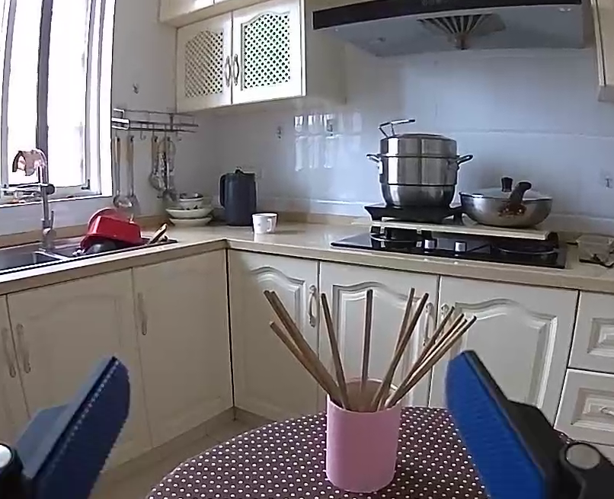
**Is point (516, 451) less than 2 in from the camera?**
no

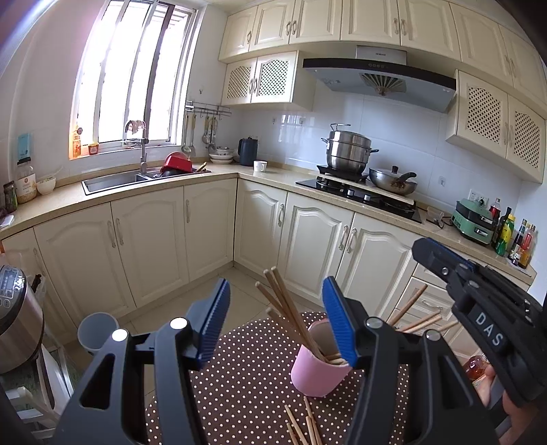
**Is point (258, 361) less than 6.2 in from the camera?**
no

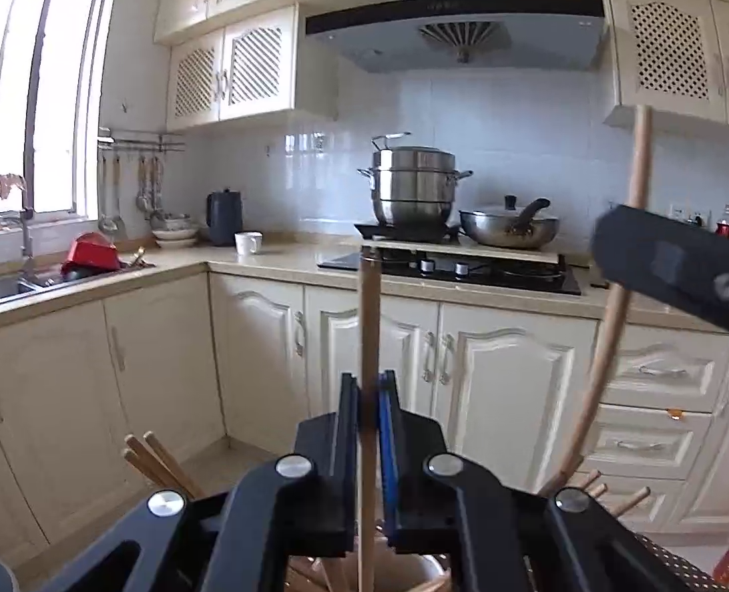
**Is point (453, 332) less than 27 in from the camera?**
no

